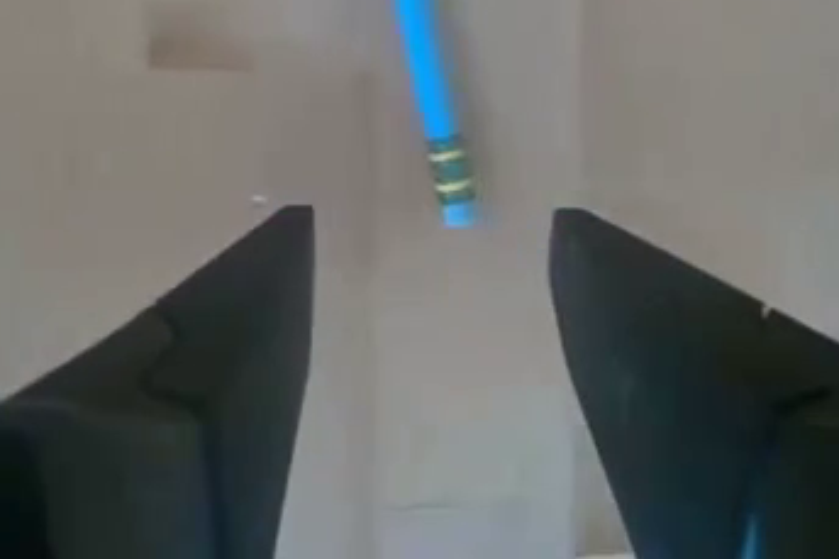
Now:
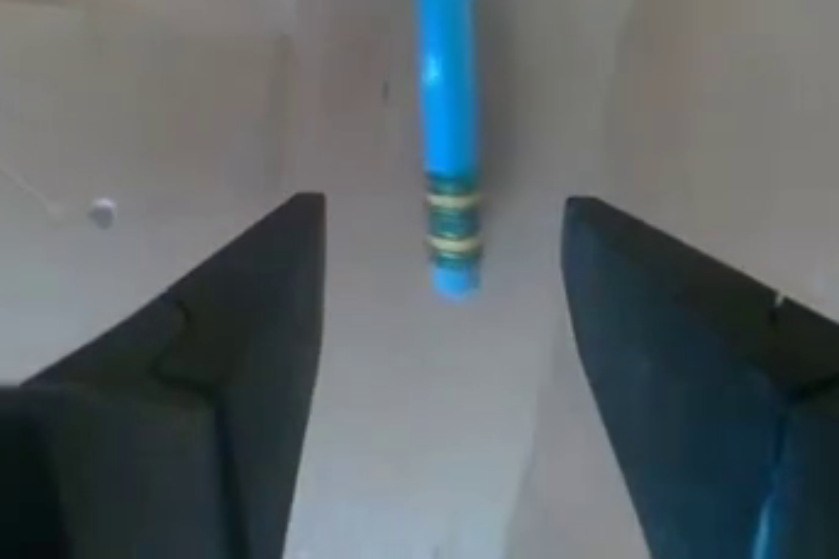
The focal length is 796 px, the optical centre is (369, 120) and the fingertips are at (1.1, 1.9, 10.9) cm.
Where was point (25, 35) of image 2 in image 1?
[200, 89]
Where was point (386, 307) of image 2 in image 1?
[414, 245]
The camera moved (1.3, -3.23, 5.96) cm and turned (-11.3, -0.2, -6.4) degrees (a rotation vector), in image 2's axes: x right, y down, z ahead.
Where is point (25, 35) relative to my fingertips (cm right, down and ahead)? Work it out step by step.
In image 1: (200, 89)
Lens distortion: small
Corrected for the turn = (200, 89) rotated by (11.3, 0.2, 6.4) degrees = (211, -90)
Shift in x = 211 - 25 = 186 px
Pixels from centre = 211 - 369 = -158 px
Depth = (focal length · move right - pixels from centre · move ahead) / shift = (796 · 1.3 - (-158) · 5.96) / 186 = (1034.8 - (-941.68)) / 186 = 1976.48 / 186 = 10.6 cm
Right of the camera = (x - centre x) · depth / focal length = (25 - 369) · 10.6 / 796 = -4.6 cm
Down from the camera = (y - centre y) · depth / focal length = (35 - 120) · 10.6 / 796 = -1.1 cm
From the fingertips = (right, down, depth) - fingertips = (-4.6, -1.1, 10.6) - (1.1, 1.9, 10.9) = (-5.7, -3.0, -0.3) cm
Between the fingers? no
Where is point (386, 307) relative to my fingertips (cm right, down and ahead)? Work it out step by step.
In image 1: (414, 245)
Lens distortion: small
Corrected for the turn = (414, 245) rotated by (11.3, 0.2, 6.4) degrees = (411, 92)
Shift in y = 92 - 307 = -215 px
Pixels from centre = 92 - 120 = -28 px
Depth = (focal length · move down - pixels from centre · move ahead) / shift = (796 · (-3.23) - (-28) · 5.96) / (-215) = (-2571.08 - (-166.88)) / (-215) = -2404.2 / (-215) = 11.2 cm
Right of the camera = (x - centre x) · depth / focal length = (386 - 369) · 11.2 / 796 = 0.2 cm
Down from the camera = (y - centre y) · depth / focal length = (307 - 120) · 11.2 / 796 = 2.6 cm
From the fingertips = (right, down, depth) - fingertips = (0.2, 2.6, 11.2) - (1.1, 1.9, 10.9) = (-0.9, 0.7, 0.3) cm
Between the fingers? yes
